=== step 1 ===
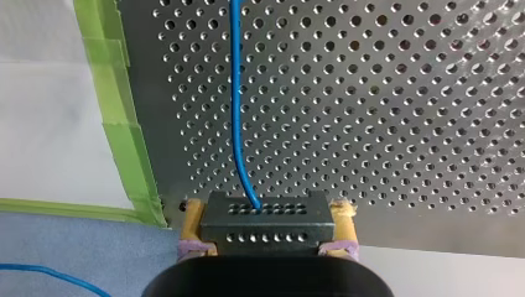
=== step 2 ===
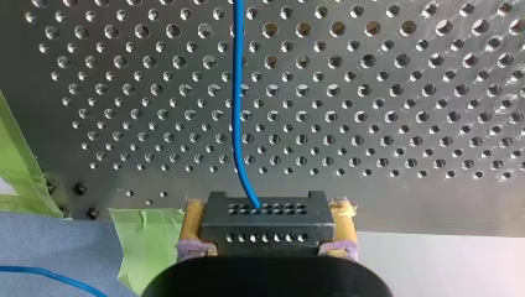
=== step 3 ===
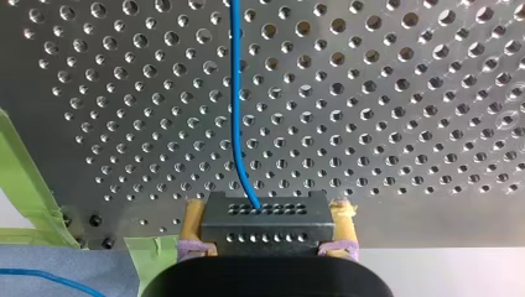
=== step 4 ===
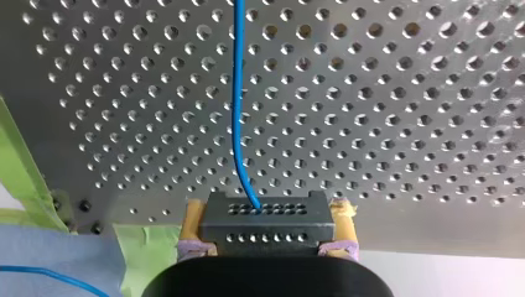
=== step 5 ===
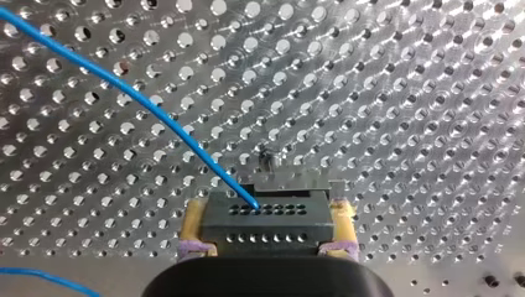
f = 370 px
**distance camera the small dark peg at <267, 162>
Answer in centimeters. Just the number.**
26.4

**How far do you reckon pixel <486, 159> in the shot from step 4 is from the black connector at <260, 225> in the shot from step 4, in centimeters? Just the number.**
22.0

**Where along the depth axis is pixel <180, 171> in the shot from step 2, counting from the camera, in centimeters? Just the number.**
30.2

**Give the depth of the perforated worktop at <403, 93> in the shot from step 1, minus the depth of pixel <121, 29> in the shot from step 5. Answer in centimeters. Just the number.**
10.6

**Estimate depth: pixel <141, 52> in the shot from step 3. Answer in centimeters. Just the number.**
23.5

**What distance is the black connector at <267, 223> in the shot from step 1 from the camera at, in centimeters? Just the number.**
11.0

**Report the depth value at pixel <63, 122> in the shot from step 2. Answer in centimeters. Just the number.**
28.2

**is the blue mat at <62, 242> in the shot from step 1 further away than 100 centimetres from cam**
No.

